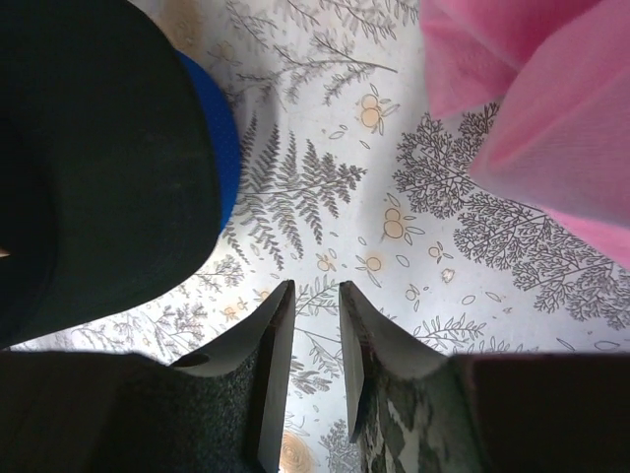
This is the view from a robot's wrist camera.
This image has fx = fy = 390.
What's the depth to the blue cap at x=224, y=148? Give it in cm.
Close to 23.4 cm.
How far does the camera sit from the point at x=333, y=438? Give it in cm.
It's roughly 26.8 cm from the lens.
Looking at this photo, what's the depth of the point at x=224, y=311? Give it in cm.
Somewhere near 29.7 cm.
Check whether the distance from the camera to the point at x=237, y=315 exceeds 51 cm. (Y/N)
N
